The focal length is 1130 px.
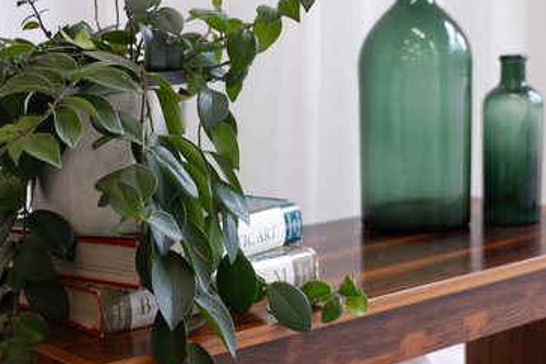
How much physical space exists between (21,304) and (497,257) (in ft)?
2.30

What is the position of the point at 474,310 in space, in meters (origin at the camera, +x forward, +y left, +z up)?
(1.60, -0.29, -0.18)

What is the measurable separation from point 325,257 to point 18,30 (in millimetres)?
600

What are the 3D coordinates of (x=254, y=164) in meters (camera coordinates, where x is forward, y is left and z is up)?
(2.10, 0.03, 0.03)

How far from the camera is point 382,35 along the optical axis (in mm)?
1826

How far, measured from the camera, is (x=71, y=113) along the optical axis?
3.76 ft

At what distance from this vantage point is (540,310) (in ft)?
5.60

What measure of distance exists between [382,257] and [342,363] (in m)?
0.27

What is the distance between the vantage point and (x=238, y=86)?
53.4 inches

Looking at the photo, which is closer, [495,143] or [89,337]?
[89,337]

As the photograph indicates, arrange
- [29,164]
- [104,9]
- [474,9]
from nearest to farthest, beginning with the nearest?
[29,164] → [104,9] → [474,9]

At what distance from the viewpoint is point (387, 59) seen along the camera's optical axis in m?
1.82

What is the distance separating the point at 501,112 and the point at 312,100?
40 cm

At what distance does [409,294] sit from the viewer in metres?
1.46

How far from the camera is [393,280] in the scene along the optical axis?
4.97 ft

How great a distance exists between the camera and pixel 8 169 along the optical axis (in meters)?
1.24

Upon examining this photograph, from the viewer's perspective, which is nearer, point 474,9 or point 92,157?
point 92,157

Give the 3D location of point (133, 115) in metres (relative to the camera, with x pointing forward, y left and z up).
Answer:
(1.28, 0.16, 0.08)

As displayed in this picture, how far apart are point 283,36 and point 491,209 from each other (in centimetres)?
51

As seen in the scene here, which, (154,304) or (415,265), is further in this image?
(415,265)

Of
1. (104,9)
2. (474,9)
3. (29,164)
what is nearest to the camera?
(29,164)

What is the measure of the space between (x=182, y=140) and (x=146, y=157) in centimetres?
8

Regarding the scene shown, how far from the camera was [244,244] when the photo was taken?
1.40 metres
